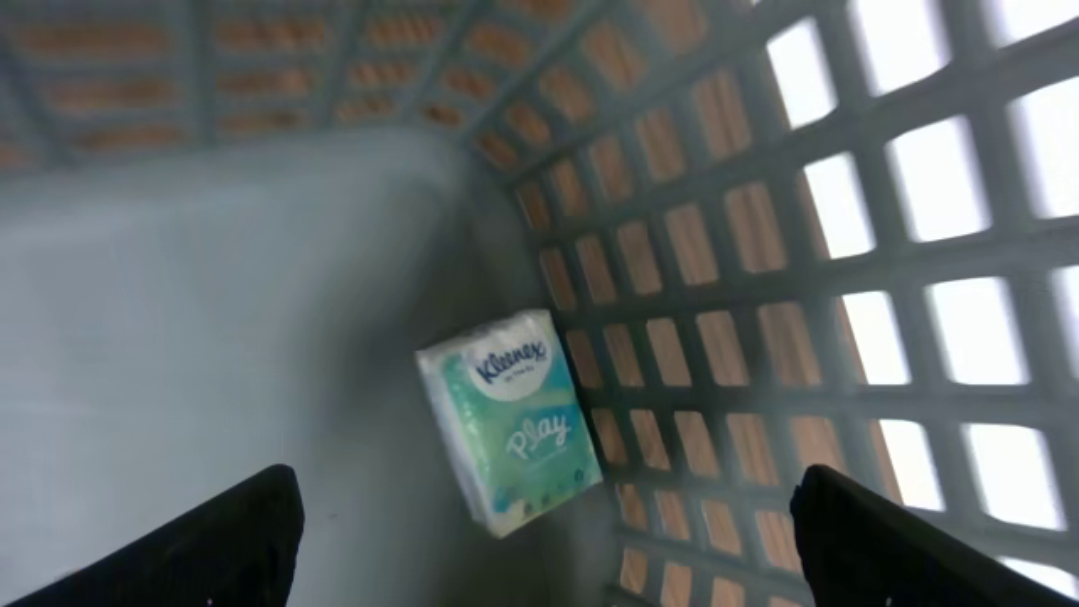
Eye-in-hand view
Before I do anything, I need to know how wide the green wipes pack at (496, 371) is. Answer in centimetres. I'd put it at 5.3 cm.
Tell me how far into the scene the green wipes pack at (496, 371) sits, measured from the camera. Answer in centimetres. Maybe 20.2 cm.
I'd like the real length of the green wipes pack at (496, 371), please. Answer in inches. around 2.9 in
